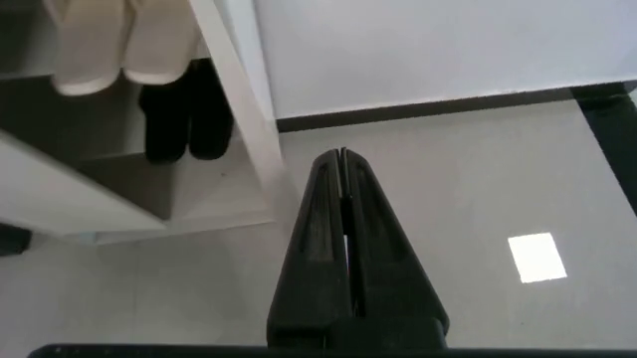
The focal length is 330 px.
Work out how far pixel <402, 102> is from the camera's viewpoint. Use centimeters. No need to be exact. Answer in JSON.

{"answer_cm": 100}

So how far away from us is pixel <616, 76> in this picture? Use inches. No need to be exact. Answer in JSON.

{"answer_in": 38}

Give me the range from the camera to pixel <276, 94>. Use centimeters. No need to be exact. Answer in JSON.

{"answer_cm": 92}

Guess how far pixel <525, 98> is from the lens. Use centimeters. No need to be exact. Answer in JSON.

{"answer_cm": 103}

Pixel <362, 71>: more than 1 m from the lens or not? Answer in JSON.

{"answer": false}

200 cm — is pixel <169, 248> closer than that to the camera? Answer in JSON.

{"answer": true}

